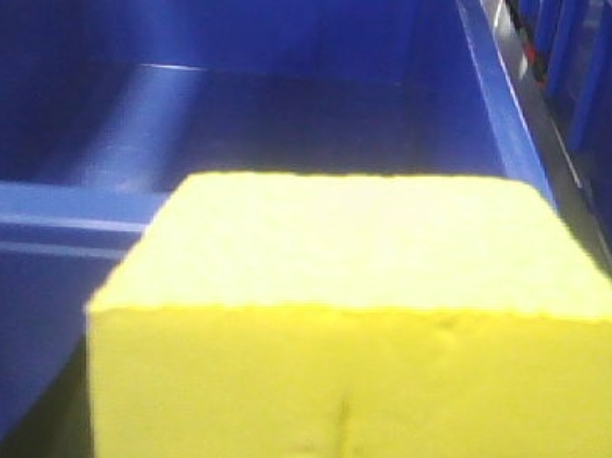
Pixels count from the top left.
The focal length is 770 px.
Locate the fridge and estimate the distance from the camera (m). I can't tell, because I don't see any fridge.
